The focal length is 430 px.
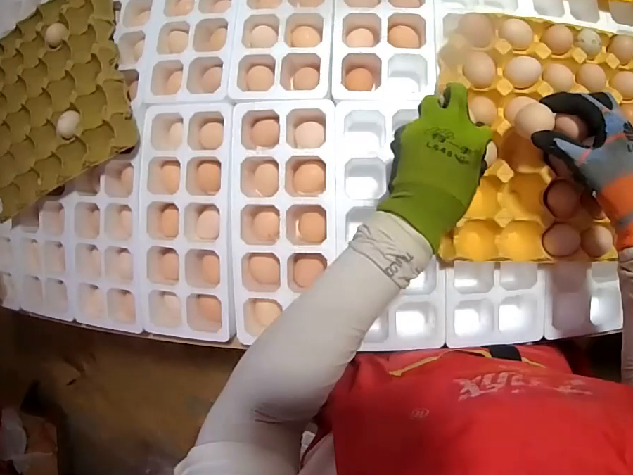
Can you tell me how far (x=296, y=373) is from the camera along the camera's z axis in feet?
1.013

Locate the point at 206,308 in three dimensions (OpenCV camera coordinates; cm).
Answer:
(-14.2, 9.2, 54.1)

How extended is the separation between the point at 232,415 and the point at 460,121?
309 millimetres

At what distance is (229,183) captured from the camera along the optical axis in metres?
0.510

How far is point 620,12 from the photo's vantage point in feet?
1.418

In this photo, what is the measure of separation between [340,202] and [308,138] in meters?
0.114

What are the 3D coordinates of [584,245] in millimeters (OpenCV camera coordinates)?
(303, 17, 425)

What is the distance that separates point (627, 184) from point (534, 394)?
19.4 cm

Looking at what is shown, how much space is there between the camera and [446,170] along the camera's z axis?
34.9cm

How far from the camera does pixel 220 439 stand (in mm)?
282

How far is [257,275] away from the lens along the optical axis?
0.578 metres

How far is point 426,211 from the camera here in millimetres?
350

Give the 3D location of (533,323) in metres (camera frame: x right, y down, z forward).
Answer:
(0.263, 0.114, 0.481)

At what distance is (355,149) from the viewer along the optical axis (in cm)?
49.5

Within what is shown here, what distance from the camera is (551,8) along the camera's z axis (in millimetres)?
522
